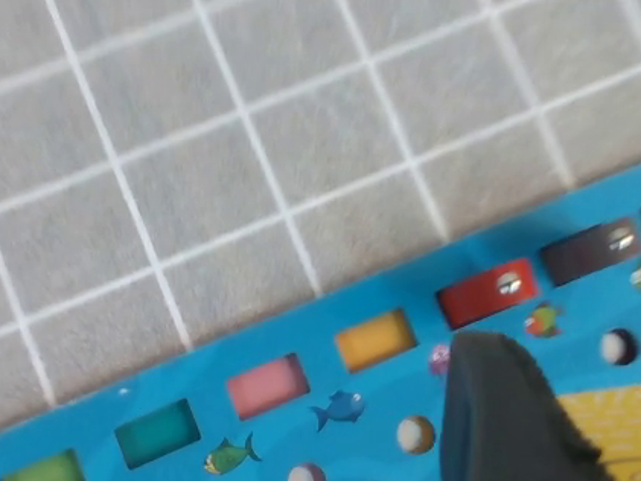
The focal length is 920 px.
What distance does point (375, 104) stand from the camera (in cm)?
31.4

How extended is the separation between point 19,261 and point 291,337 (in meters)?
0.09

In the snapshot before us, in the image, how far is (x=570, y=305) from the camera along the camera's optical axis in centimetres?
30.7

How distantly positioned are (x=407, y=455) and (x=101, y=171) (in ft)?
0.44

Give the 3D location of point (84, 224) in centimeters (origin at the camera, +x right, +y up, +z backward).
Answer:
(-7.7, 0.5, -30.0)

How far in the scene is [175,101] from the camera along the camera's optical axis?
1.021ft

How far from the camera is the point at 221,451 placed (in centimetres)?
29.0

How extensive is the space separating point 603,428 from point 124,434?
203 millimetres

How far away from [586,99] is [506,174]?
0.139ft

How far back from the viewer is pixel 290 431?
0.29 m

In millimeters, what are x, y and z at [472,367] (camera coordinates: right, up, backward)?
(17, -14, -105)

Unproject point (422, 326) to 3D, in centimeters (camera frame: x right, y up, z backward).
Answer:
(3.3, -2.8, -30.0)

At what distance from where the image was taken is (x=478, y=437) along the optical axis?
0.289ft

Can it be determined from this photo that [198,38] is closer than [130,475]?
No

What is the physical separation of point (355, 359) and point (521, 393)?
0.664ft

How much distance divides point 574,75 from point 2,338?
215mm

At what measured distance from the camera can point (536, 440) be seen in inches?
3.41

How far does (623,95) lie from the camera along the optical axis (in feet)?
1.08

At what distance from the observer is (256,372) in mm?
295
